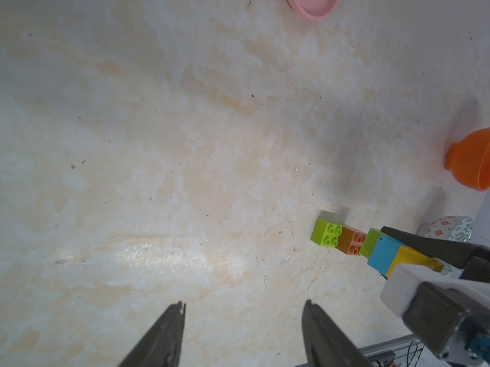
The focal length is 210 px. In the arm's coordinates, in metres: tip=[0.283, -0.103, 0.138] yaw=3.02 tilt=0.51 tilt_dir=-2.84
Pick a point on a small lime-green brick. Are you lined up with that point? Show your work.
Small lime-green brick: pixel (326, 231)
Going straight down, the gripper lands at: (179, 216)
Error right in the picture ≈ 0.187 m
Error up in the picture ≈ -0.046 m
Picture right, in the arm's axes = (cos(yaw), sin(yaw)) = (cos(3.02), sin(3.02)) = (-0.993, 0.121)
Picture up, in the arm's axes = (-sin(yaw), cos(yaw)) = (-0.121, -0.993)
Move = error right * picture right + error up * picture up = 0.187 * (-0.993, 0.121) + (-0.046) * (-0.121, -0.993) = (-0.180, 0.068) m
New position = tip + move = (0.283, -0.103) + (-0.180, 0.068) = (0.103, -0.035) m
Distance to move = sqrt((-0.180)^2 + 0.068^2) = 0.192 m
Lined up (within 0.02 m)? 0.192 >= 0.02, so no
